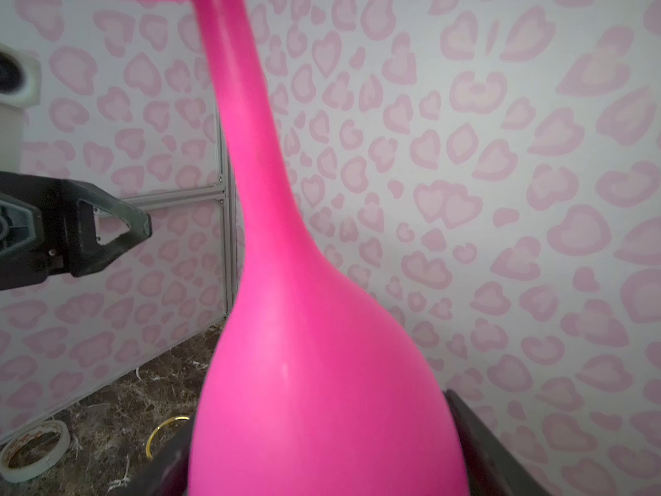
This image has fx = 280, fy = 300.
Pixel column 80, row 242 lies at roughly 0.200 metres from the camera.
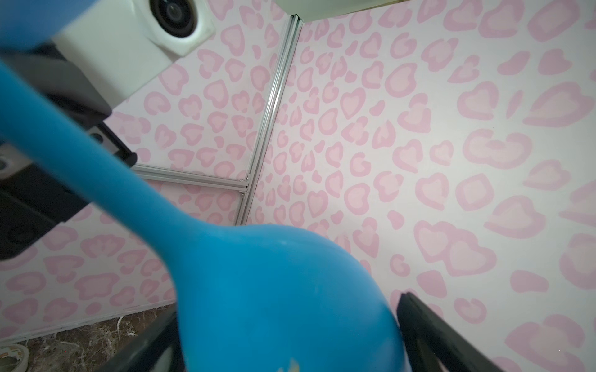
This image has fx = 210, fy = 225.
Pixel column 322, row 215 lies at roughly 0.562 metres from the camera.
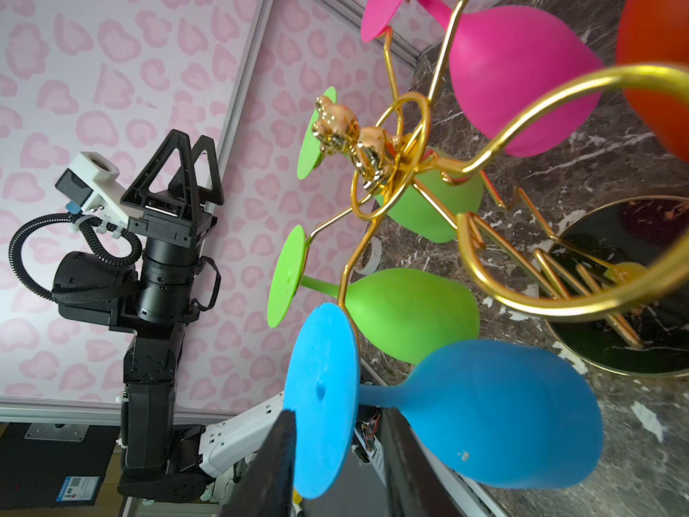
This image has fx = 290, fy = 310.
Pixel column 78, row 328 lies at roughly 0.624 metres from the camera.
